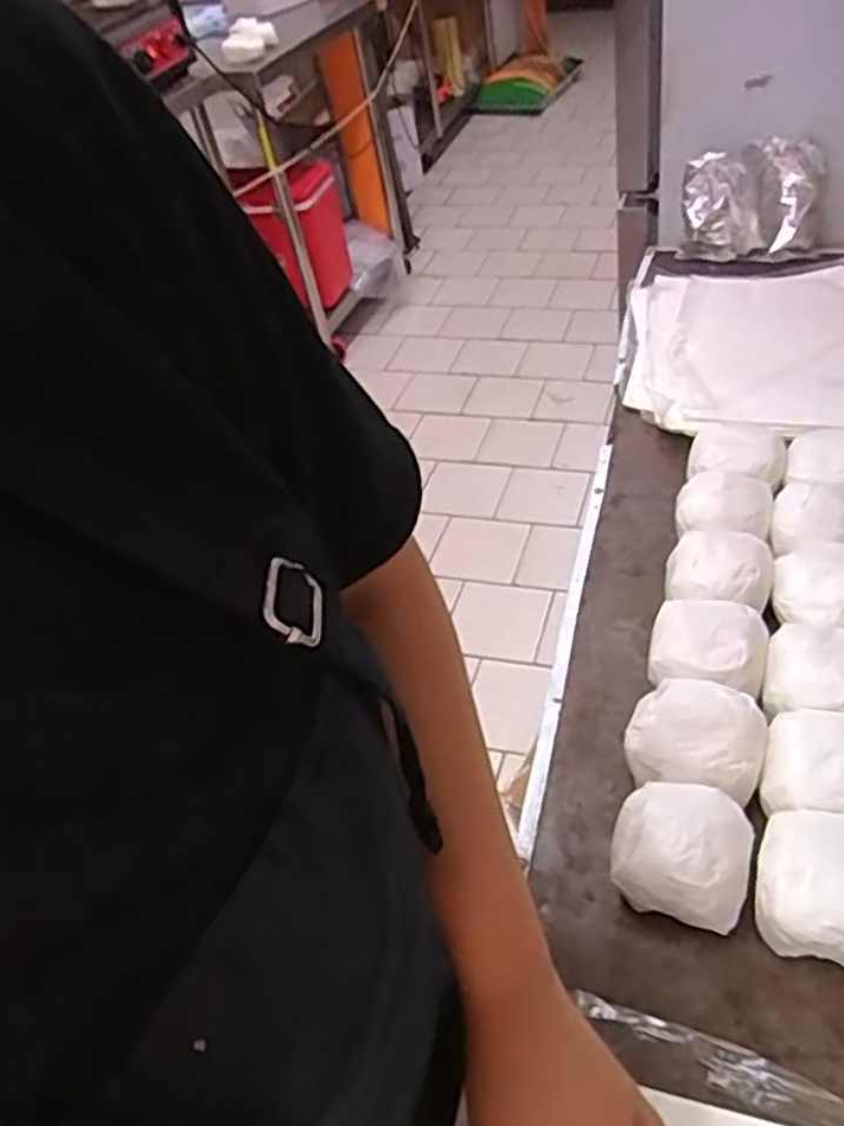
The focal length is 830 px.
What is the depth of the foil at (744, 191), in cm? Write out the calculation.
Endpoints: (681, 198), (821, 198)
True size ≈ 16.9 cm
Size in pixels = 821 - 681 = 140 px
Distance = focal length · true size / size in pixels = 830 · 16.9 / 140 = 100.2 cm
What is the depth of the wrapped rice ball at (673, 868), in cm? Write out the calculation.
Endpoints: (687, 784), (688, 926)
True size ≈ 8.4 cm
Size in pixels = √((688 - 687)² + (926 - 784)²) = 142 px
Distance = focal length · true size / size in pixels = 830 · 8.4 / 142 = 49.1 cm
